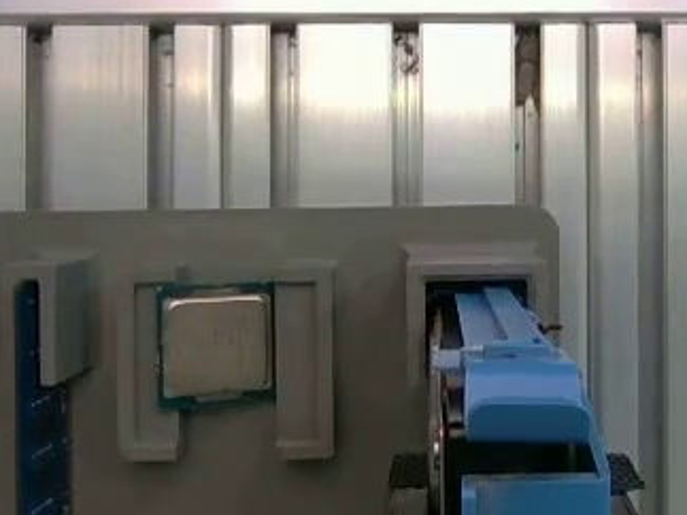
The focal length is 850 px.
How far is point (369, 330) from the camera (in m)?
0.26
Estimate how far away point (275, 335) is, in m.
0.26
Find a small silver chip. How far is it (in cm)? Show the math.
Position in the image: (213, 328)
Endpoints: (215, 290), (215, 399)
Size in pixels = 399 - 290 = 109 px
Real size ≈ 3.3 cm
Distance from the camera = focal length * real size / size in pixels = 850 * 3.3 / 109 = 25.7 cm
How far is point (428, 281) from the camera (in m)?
0.24
